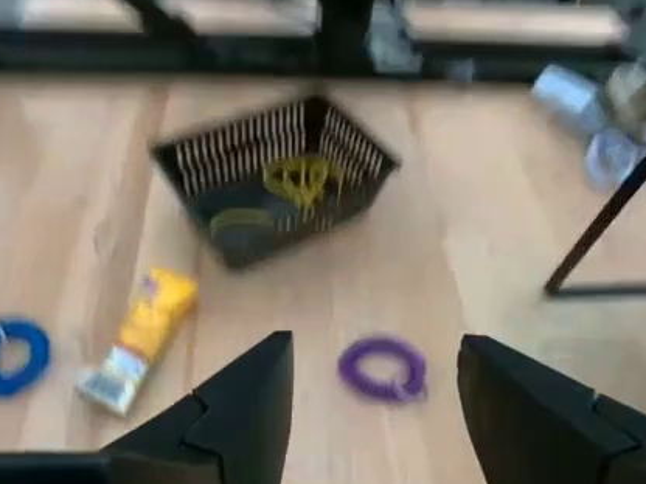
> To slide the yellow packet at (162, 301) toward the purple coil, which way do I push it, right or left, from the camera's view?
right
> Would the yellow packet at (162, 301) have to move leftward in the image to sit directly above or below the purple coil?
no
